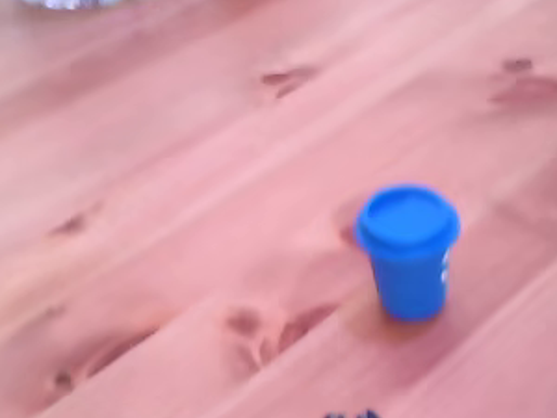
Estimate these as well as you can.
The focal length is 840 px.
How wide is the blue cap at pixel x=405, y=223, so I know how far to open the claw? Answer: 3.4 cm
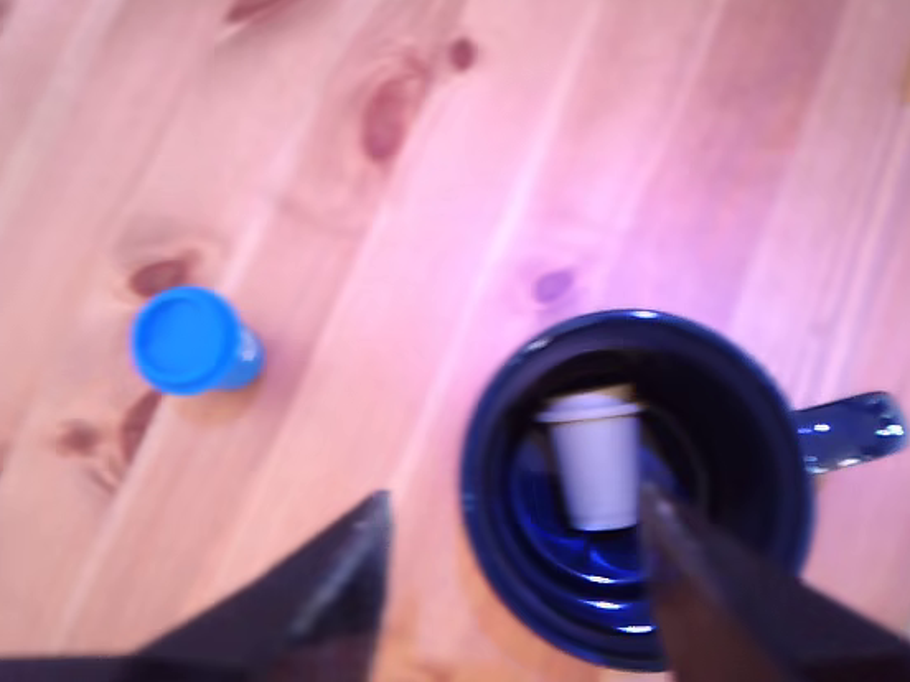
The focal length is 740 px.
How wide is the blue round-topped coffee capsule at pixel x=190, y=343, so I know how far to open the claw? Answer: 4.1 cm
